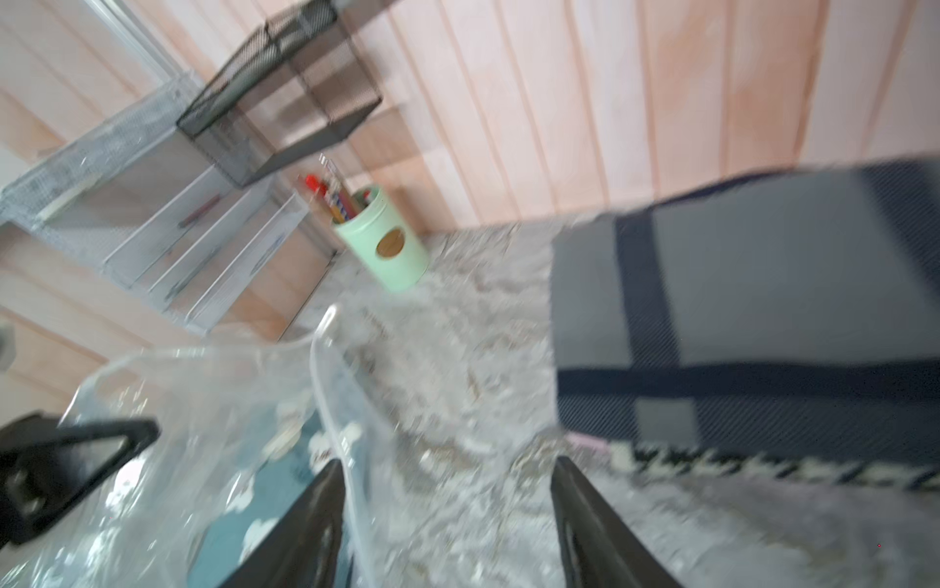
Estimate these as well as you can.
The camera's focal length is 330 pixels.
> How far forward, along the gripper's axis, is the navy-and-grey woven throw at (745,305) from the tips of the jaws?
~14.6 cm.
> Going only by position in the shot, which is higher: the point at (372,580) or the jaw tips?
The jaw tips.
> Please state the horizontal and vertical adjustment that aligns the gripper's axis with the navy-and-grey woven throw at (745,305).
Right 21.0 cm, then down 2.6 cm.
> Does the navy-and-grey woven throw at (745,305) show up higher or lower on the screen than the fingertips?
Higher.
